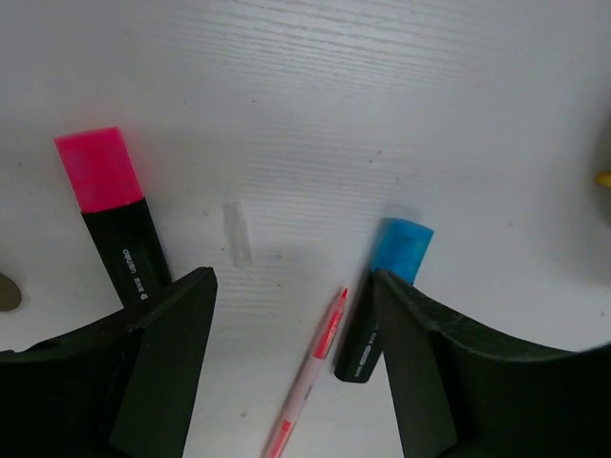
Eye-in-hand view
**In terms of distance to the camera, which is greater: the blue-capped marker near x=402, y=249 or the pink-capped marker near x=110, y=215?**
blue-capped marker

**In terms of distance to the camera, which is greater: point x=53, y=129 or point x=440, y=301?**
point x=440, y=301

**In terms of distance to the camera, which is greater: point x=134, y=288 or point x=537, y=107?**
point x=537, y=107

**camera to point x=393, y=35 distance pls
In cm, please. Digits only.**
17.8

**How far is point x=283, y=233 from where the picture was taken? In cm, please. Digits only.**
19.9

